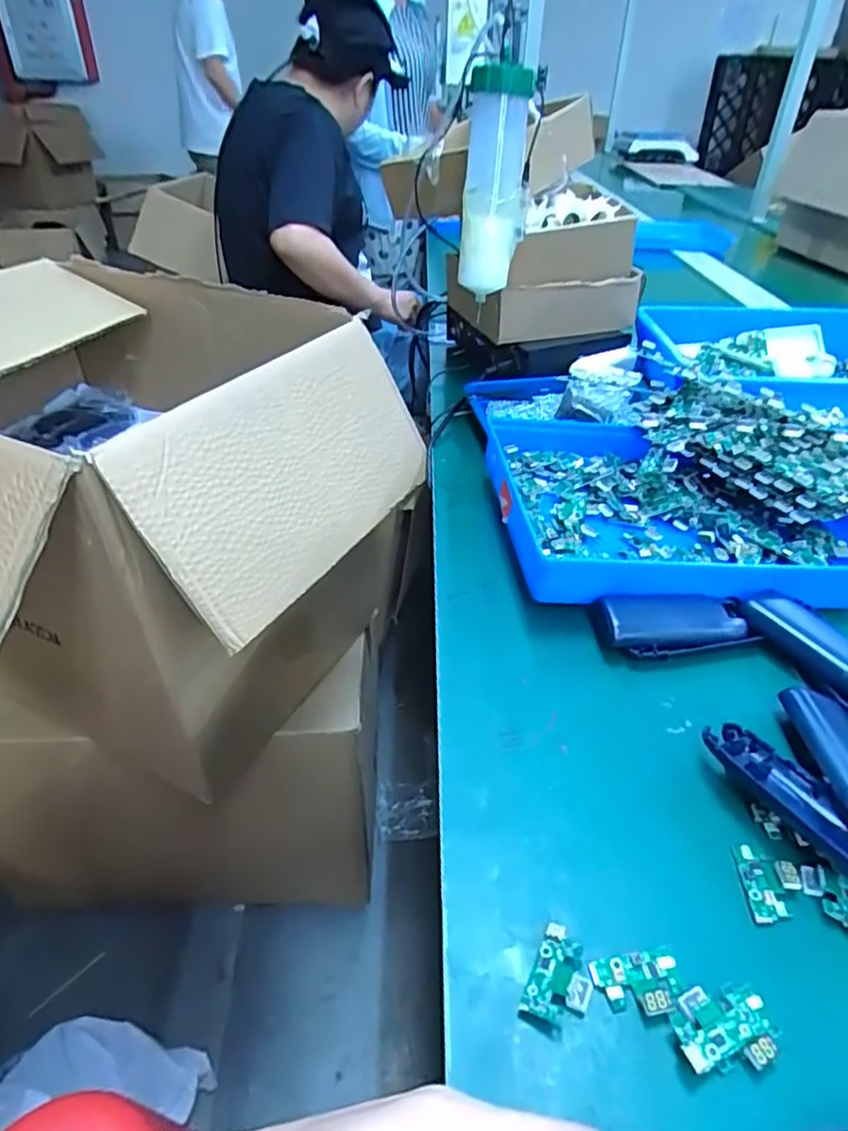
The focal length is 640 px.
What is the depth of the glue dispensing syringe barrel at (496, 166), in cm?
66.2
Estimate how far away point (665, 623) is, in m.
0.446
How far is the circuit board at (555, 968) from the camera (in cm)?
29.3
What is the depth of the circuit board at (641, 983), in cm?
29.0
